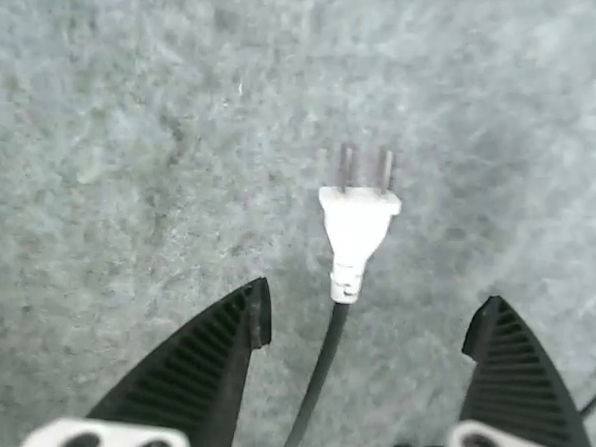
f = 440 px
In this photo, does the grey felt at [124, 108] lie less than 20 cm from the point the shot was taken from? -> yes
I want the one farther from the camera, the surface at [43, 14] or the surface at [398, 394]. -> The more distant is the surface at [398, 394].
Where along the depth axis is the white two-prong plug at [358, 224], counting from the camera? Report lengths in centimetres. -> Roughly 13.9 cm from the viewpoint.
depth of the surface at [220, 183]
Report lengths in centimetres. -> That's 13.8 cm.
